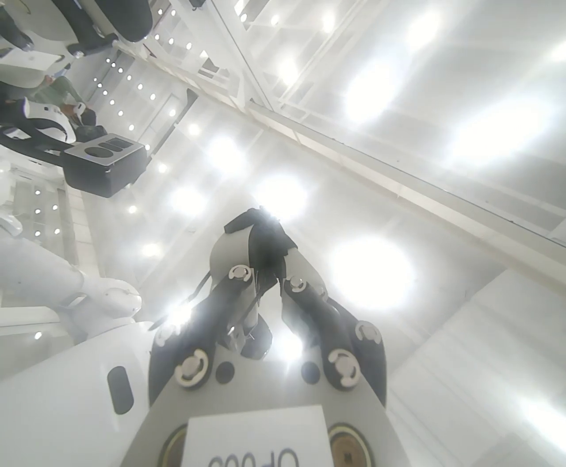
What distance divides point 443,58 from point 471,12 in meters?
0.59

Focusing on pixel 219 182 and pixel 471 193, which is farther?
pixel 219 182

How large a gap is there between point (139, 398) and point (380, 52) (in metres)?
5.55

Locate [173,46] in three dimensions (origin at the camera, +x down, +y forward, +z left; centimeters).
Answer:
(-499.3, 529.5, 266.3)

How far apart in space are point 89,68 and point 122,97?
32.58 inches

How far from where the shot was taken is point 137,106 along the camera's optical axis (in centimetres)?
585.1

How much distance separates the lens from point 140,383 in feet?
1.04

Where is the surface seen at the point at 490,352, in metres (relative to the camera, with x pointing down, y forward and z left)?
(2.105, 3.443, -3.810)

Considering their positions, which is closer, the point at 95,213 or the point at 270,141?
the point at 270,141

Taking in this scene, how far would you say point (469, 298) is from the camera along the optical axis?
152.28 inches

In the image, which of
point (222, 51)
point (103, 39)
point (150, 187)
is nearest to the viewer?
point (103, 39)

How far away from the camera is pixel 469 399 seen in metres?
3.52

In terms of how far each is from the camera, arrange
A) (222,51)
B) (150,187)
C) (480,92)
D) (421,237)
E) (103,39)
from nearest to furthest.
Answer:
1. (103,39)
2. (480,92)
3. (421,237)
4. (222,51)
5. (150,187)

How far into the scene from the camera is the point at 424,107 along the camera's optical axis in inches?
137.58

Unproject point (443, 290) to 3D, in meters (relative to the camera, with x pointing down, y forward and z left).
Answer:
(1.210, 4.075, -3.536)

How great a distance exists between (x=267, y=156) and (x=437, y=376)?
5985mm

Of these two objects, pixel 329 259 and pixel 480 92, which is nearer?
pixel 480 92

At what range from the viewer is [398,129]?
3774 millimetres

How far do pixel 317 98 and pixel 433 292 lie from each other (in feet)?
16.43

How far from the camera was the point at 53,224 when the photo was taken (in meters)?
5.66

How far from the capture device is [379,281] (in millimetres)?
4730

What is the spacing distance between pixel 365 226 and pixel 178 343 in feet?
17.45

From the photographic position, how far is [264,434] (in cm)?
5.0
